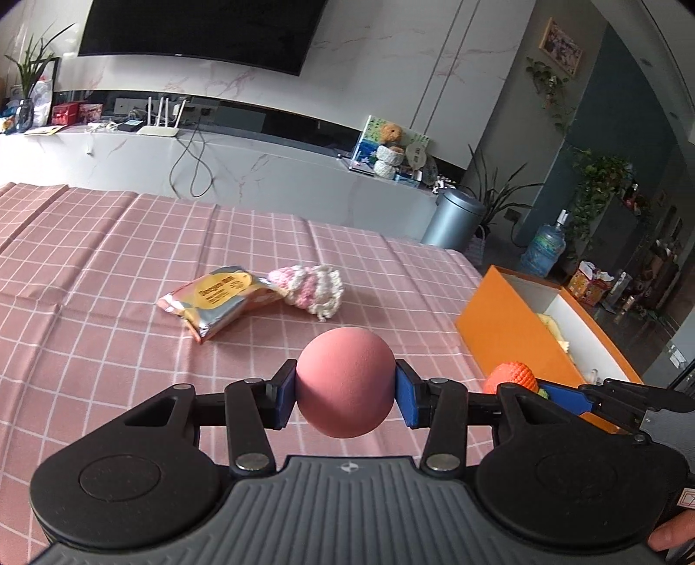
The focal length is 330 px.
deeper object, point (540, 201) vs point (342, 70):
point (540, 201)
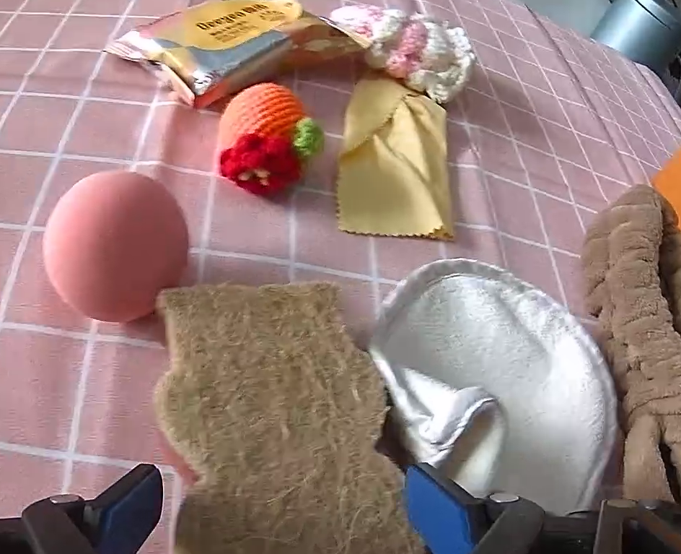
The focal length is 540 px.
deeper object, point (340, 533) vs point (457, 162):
point (457, 162)
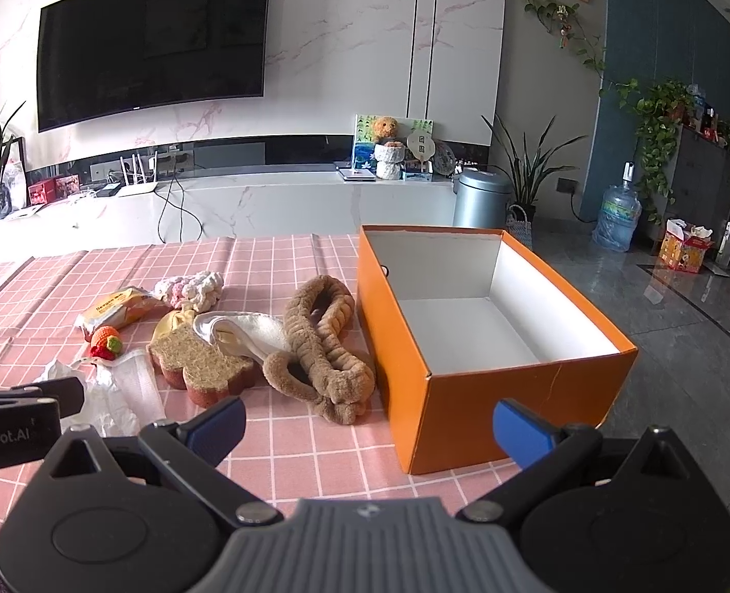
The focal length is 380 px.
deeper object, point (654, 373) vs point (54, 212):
point (54, 212)
